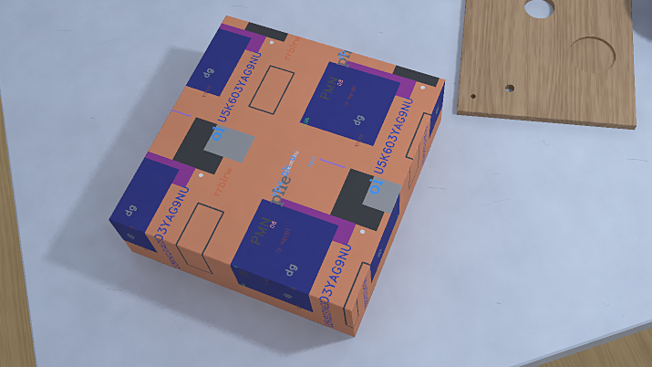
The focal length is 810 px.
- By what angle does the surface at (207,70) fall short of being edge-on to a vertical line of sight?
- 90°
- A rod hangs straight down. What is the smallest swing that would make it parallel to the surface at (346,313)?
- 1°
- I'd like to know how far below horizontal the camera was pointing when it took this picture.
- 63°
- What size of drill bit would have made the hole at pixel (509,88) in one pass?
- 0.9 cm
